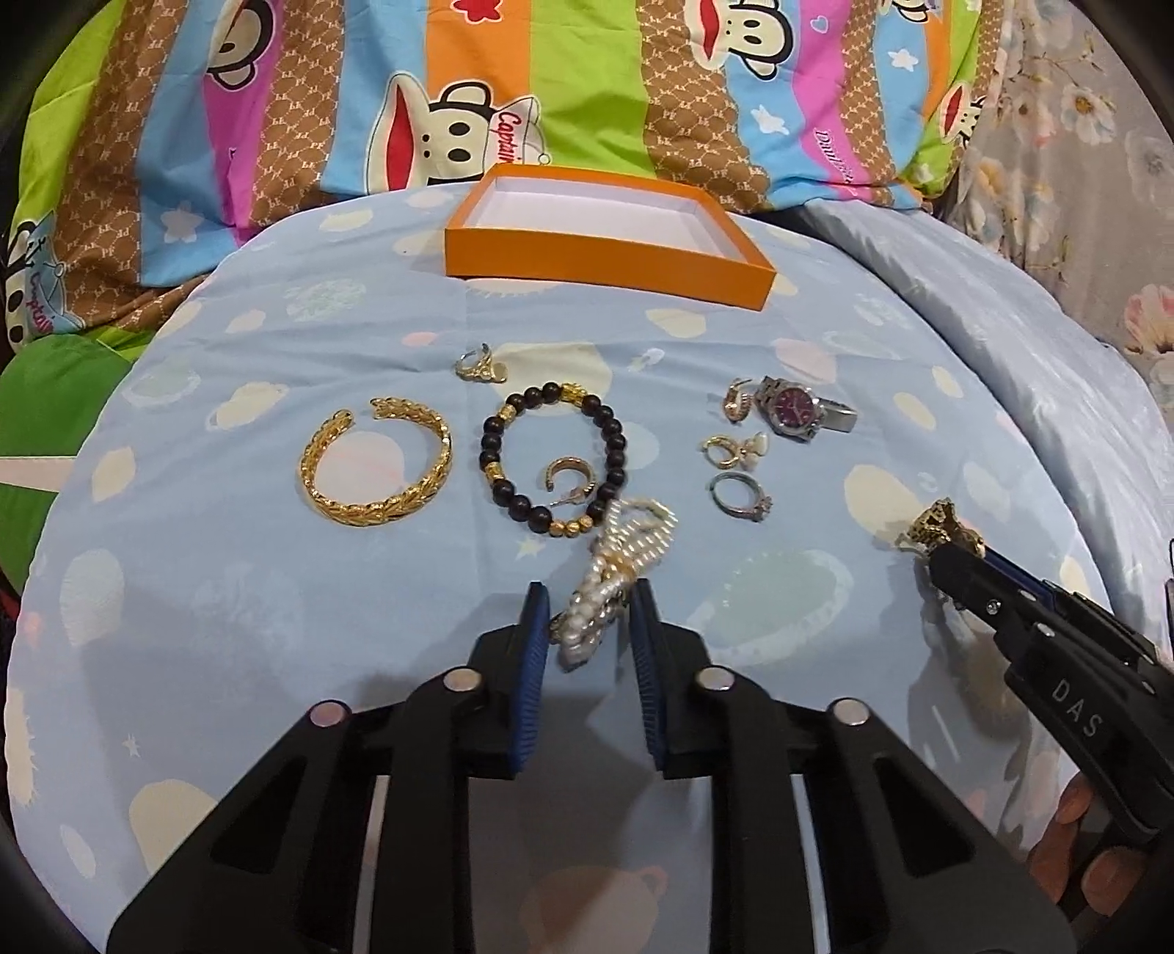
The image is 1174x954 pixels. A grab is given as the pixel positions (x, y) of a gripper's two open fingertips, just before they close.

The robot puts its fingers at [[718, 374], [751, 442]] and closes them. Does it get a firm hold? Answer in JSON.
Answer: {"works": true}

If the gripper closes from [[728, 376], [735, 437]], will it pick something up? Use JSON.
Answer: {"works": true}

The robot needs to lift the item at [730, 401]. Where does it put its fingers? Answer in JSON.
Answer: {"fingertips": [[728, 378], [741, 435]]}

